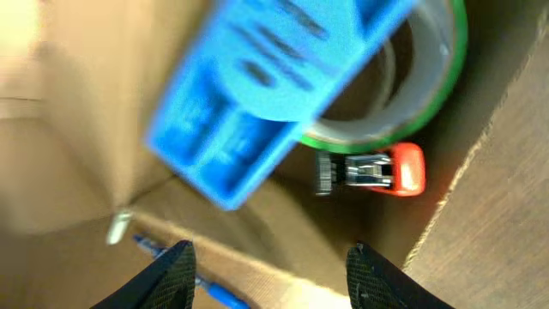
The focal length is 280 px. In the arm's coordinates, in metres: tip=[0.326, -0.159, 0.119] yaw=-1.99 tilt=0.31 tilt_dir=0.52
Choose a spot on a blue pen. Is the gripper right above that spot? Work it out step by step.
Blue pen: pixel (214, 295)
Spot straight below the gripper: (315, 157)
Offset right in the image ≈ -0.087 m
Offset up in the image ≈ -0.141 m
Image right, in the arm's axes = (cos(yaw), sin(yaw)) = (cos(-1.99), sin(-1.99)) = (-0.407, -0.913)
Image up, in the arm's axes = (-sin(yaw), cos(yaw)) = (0.913, -0.407)
Move = offset right × image right + offset up × image up = -0.087 × (-0.407, -0.913) + (-0.141) × (0.913, -0.407) = (-0.093, 0.137) m
Goal = tip + move = (0.326, -0.159) + (-0.093, 0.137) = (0.233, -0.022) m
Length of the move = √((-0.093)² + 0.137²) = 0.166 m
Lined up (within 0.02 m)? 0.166 ≥ 0.02, so no
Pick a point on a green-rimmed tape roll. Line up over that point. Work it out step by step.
Green-rimmed tape roll: pixel (412, 112)
Spot straight below the gripper: (315, 157)
Offset right in the image ≈ 0.048 m
Offset up in the image ≈ 0.044 m
Image right, in the arm's axes = (cos(yaw), sin(yaw)) = (cos(-1.99), sin(-1.99)) = (-0.407, -0.913)
Image up, in the arm's axes = (-sin(yaw), cos(yaw)) = (0.913, -0.407)
Move = offset right × image right + offset up × image up = 0.048 × (-0.407, -0.913) + 0.044 × (0.913, -0.407) = (0.021, -0.062) m
Goal = tip + move = (0.326, -0.159) + (0.021, -0.062) = (0.347, -0.221) m
Length of the move = √(0.021² + (-0.062)²) = 0.065 m
Lined up already (within 0.02 m)? 0.065 ≥ 0.02, so no
